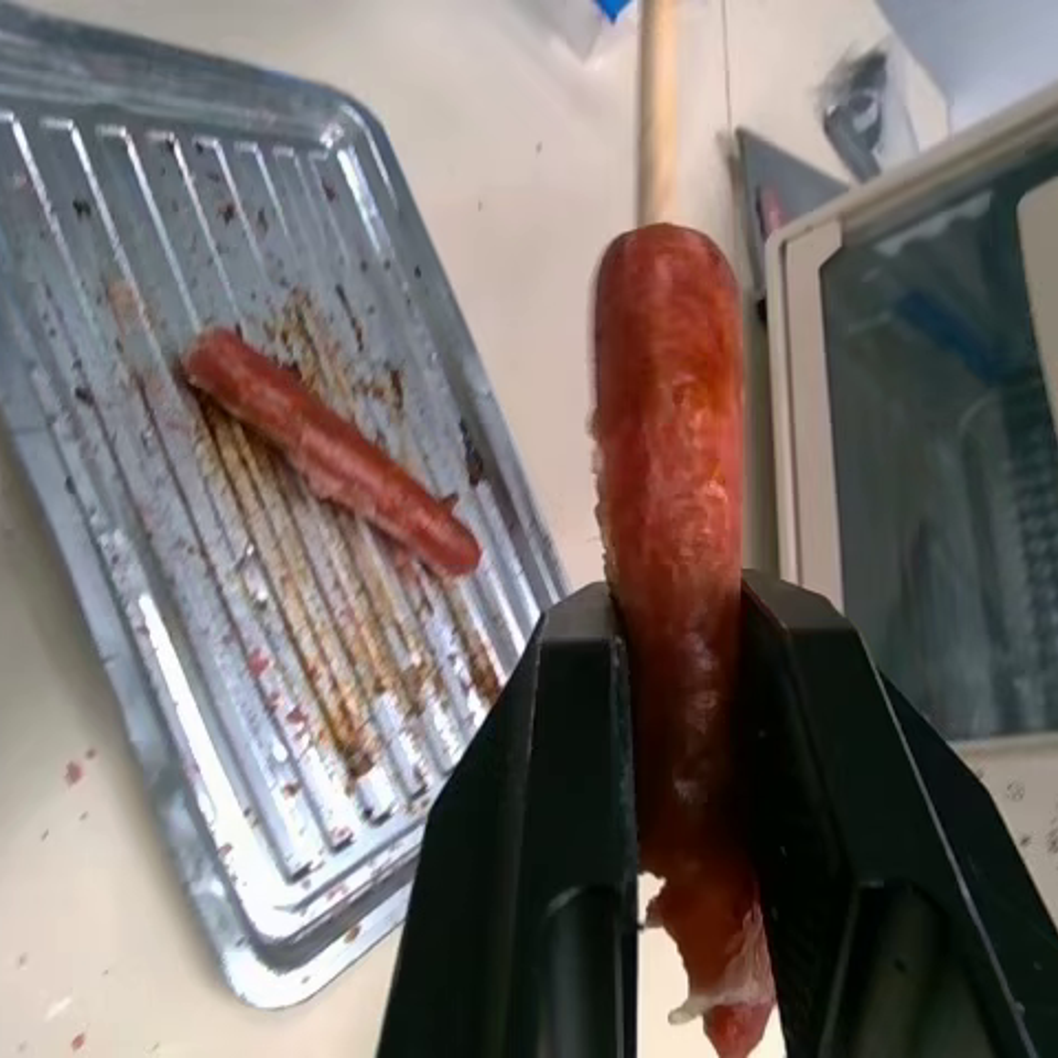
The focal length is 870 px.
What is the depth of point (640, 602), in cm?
8.4
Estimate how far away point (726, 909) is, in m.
0.08
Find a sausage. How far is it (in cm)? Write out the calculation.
Location: (671, 441)
Edges: (659, 225), (698, 1015)
Apparent span = √((698 − 659)² + (1015 − 225)²) = 791 px
Physical span ≈ 8.2 cm
Depth = focal length × physical span / apparent span = 870 × 8.2 / 791 = 9.0 cm
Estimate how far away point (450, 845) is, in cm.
6.3
